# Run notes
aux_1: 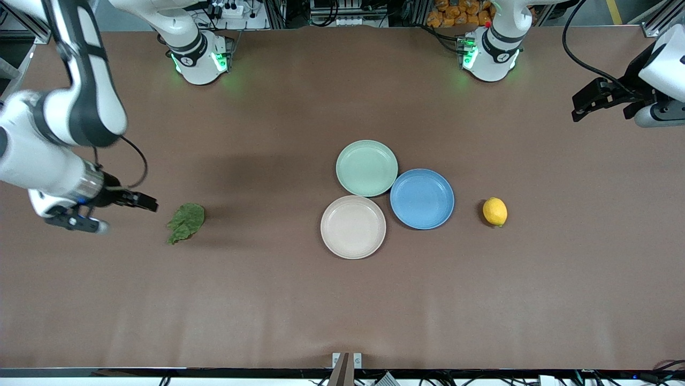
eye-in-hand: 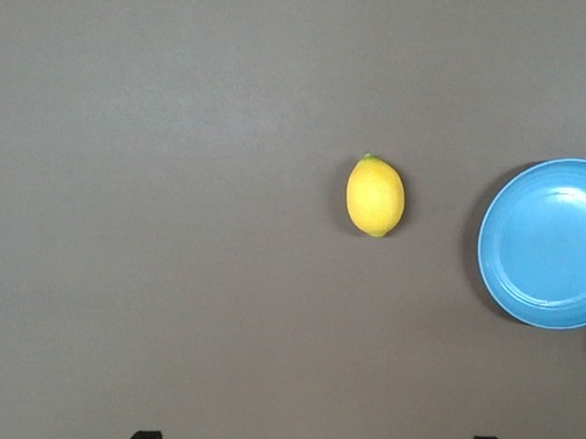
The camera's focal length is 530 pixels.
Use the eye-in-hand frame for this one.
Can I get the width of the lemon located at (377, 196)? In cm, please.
7.3
